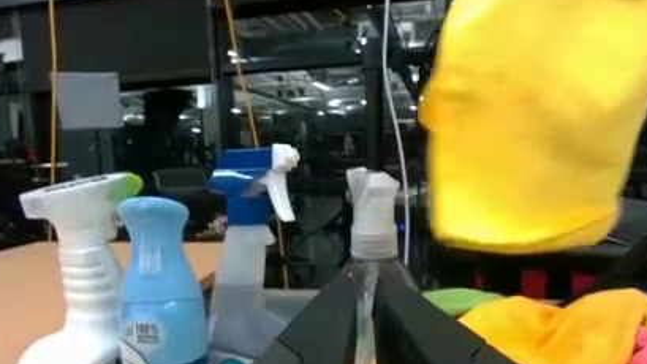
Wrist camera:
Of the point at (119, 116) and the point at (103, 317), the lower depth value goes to the point at (103, 317).
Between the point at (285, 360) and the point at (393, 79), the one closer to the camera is the point at (285, 360).
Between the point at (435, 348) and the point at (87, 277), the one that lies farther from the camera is the point at (87, 277).
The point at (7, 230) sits 219.1 cm from the camera.
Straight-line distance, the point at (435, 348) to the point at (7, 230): 255.3 cm.
